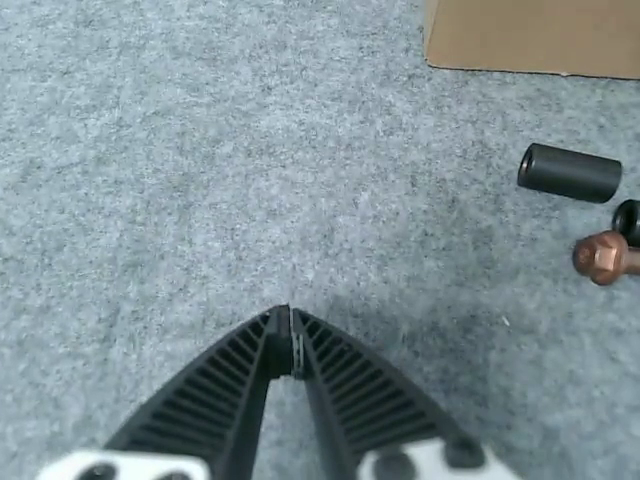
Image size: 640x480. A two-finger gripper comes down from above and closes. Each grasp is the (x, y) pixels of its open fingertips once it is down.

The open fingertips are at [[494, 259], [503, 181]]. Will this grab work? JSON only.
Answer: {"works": false, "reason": "finger_hits_object"}

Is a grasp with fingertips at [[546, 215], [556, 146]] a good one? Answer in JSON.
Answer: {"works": true}

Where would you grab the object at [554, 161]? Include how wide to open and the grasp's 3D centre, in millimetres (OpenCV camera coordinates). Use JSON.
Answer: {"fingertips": [[524, 136], [564, 226]], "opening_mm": 46, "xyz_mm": [96, -26, 192]}

